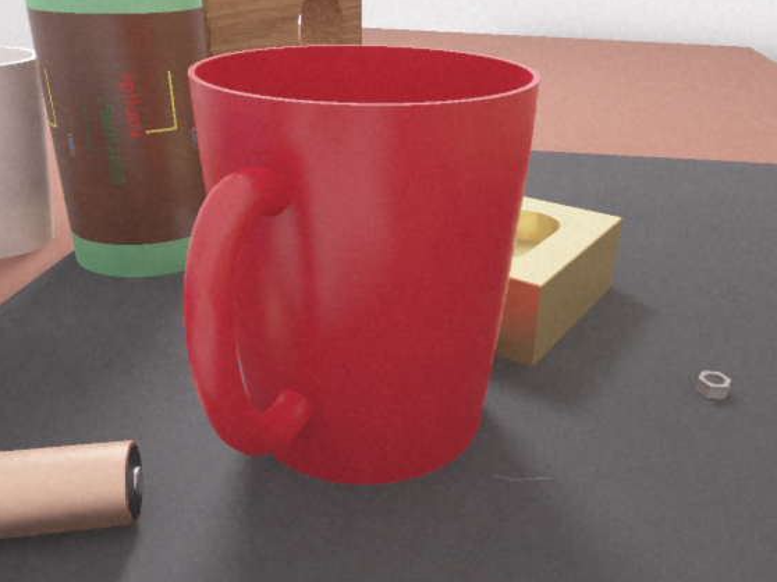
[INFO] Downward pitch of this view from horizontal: 26 deg
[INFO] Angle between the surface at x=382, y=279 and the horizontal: 86 deg
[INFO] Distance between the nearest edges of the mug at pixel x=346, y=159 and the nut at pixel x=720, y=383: 7.5 cm
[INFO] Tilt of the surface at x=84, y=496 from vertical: 26 deg
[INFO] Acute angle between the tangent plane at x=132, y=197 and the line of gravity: 0 deg
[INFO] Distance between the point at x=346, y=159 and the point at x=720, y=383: 16.4 cm
